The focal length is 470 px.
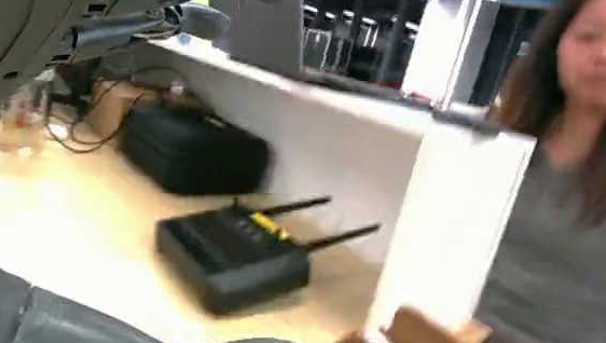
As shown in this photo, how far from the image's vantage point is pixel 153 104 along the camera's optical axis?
85.9cm

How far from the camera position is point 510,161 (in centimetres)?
55.9

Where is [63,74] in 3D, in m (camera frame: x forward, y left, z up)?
(0.975, 0.515, 0.208)

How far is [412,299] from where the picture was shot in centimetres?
52.6

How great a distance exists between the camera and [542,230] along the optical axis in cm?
71.3

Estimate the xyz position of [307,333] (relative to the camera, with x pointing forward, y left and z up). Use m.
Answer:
(0.484, -0.005, -0.166)

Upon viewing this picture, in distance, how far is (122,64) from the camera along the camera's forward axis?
3.241ft

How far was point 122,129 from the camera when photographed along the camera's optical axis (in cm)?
82.4

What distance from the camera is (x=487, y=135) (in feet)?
1.70

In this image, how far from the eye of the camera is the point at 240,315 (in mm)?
484

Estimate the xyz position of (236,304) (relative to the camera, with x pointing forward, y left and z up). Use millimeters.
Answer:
(486, 69, -138)

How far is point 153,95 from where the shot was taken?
0.90 m
